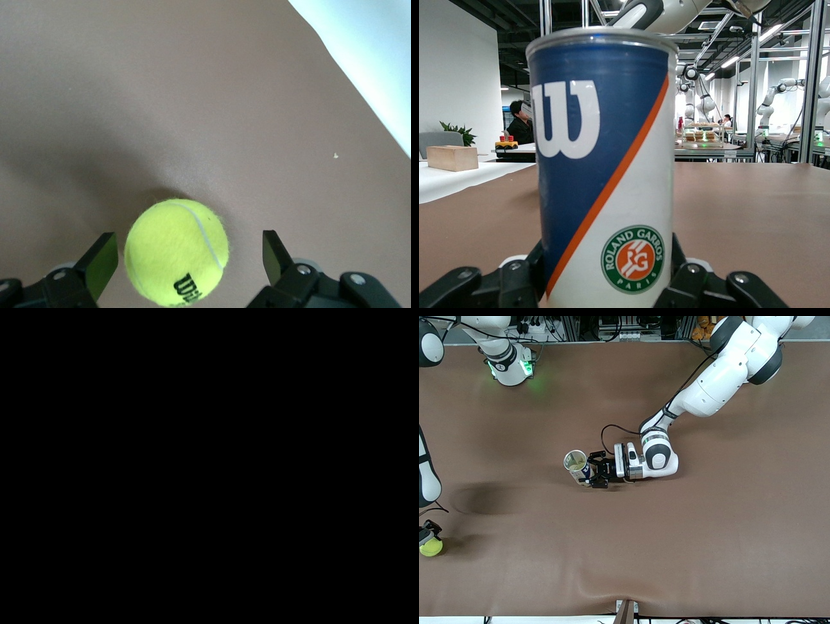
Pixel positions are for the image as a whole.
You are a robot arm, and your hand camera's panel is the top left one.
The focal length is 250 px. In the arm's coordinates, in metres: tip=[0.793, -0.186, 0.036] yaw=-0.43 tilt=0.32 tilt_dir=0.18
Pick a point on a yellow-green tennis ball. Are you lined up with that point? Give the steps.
Yellow-green tennis ball: at (177, 250)
Where the gripper would land: (190, 245)
Gap right in the picture ≈ -0.013 m
Gap up in the picture ≈ 0.007 m (as if seen from straight overhead; perspective puts the point's pixel below the landing spot)
Picture right, in the arm's axes = (cos(yaw), sin(yaw)) = (cos(-0.43), sin(-0.43)) = (0.909, -0.417)
Picture up, in the arm's axes = (-sin(yaw), cos(yaw)) = (0.417, 0.909)
Move = gap right × picture right + gap up × picture up = -0.013 × (0.909, -0.417) + 0.007 × (0.417, 0.909) = (-0.009, 0.012) m
Goal = tip + move = (0.793, -0.186) + (-0.009, 0.012) = (0.784, -0.174) m
Distance to move = √((-0.009)² + 0.012²) = 0.015 m
Lined up (within 0.02 m)? 0.015 < 0.02, so yes
